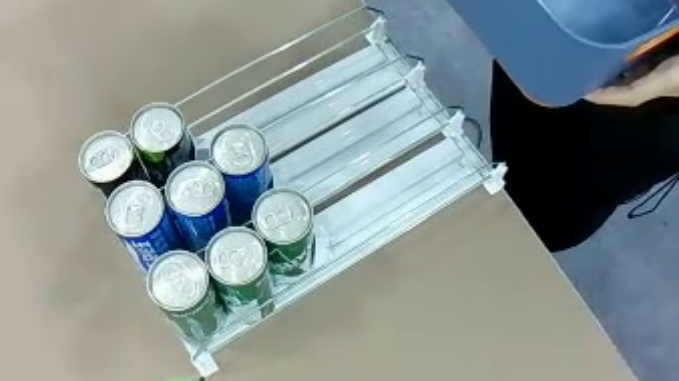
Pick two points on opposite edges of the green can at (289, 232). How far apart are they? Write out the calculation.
True span ≈ 4.2 cm
Endpoints: (263, 235), (313, 230)
Apparent span = √((313 − 263)² + (235 − 230)²) = 50 px
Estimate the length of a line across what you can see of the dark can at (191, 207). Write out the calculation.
True span ≈ 4.7 cm
Endpoints: (173, 215), (224, 195)
Apparent span = √((224 − 173)² + (215 − 195)²) = 55 px
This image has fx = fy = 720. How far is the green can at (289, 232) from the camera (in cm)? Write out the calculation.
Distance = focal length × true span / apparent span = 720 × 4.2 / 50 = 60.5 cm
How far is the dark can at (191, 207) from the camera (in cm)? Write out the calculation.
Distance = focal length × true span / apparent span = 720 × 4.7 / 55 = 61.5 cm
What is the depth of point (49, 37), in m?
0.811
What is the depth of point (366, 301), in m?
0.727
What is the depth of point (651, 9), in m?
0.580
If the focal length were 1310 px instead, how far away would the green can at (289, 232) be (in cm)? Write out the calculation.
Distance = focal length × true span / apparent span = 1310 × 4.2 / 50 = 110.0 cm
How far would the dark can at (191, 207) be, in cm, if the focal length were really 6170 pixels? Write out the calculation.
Distance = focal length × true span / apparent span = 6170 × 4.7 / 55 = 527.3 cm
